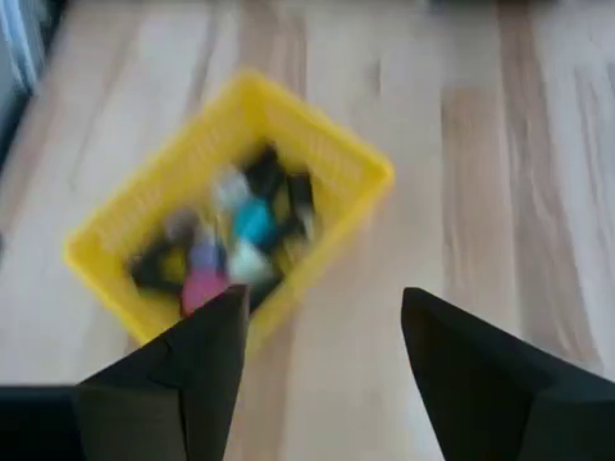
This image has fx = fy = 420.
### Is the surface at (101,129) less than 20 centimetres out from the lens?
No

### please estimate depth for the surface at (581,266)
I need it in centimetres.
25.5

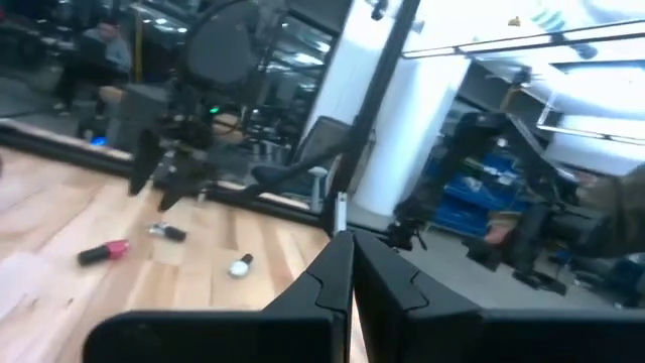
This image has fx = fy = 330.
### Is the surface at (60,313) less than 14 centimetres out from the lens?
No

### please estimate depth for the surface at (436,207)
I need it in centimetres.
87.2

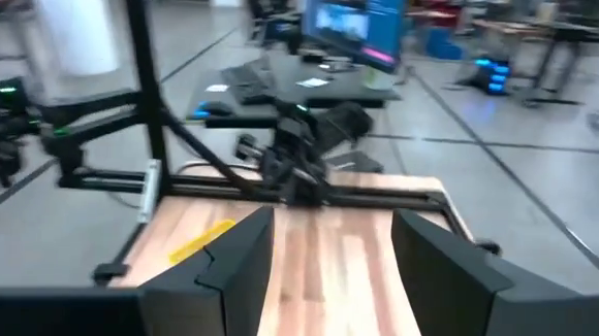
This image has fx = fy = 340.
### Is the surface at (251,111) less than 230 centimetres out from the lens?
Yes

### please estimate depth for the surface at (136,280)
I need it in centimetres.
63.3

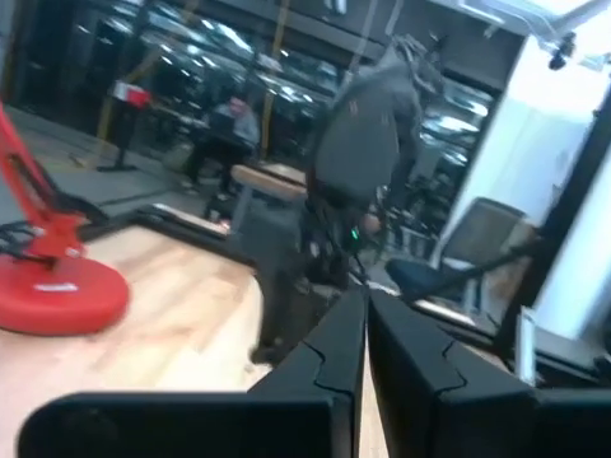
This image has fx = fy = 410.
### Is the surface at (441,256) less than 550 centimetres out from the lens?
Yes

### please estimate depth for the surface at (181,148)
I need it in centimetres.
402.0

